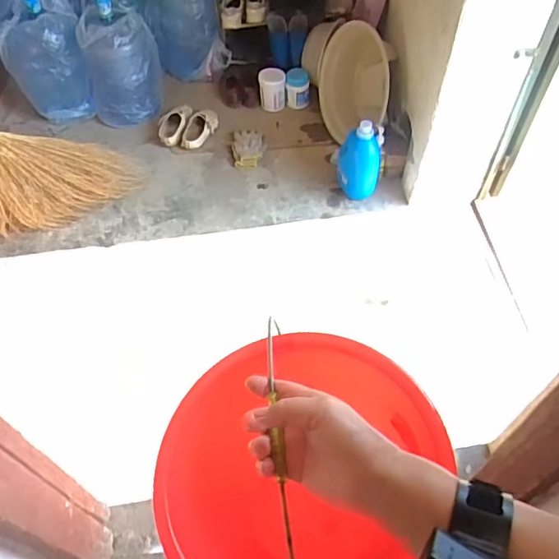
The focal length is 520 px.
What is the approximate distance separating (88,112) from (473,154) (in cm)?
146.4

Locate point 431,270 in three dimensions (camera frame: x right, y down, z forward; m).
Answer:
(0.489, -0.028, 1.682)

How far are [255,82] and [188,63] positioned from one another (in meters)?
0.289

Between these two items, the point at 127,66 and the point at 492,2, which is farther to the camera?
the point at 127,66

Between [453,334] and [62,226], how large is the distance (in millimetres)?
1324

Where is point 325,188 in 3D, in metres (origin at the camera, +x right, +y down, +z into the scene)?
(0.168, -0.335, 1.922)

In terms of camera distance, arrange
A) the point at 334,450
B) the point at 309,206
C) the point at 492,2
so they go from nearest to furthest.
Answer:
the point at 334,450, the point at 492,2, the point at 309,206

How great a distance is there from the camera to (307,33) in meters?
1.990

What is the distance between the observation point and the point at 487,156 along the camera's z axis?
5.540 ft

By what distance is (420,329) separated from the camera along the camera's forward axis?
1572mm

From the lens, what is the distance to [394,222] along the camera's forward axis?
5.884 ft

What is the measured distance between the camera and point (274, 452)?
0.427 meters

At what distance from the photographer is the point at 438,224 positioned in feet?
5.913

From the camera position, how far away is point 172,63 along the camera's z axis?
7.018ft

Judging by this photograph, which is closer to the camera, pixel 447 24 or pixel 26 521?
pixel 26 521

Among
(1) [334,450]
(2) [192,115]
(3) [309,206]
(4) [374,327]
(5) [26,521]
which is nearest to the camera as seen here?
(1) [334,450]

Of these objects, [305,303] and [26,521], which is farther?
[305,303]

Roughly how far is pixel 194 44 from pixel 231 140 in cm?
42.9

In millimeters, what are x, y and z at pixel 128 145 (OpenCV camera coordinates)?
(-583, -517, 2016)

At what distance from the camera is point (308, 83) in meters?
2.067

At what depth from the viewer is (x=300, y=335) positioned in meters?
0.673

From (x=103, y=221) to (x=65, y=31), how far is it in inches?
27.21

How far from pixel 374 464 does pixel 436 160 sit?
1.484 m
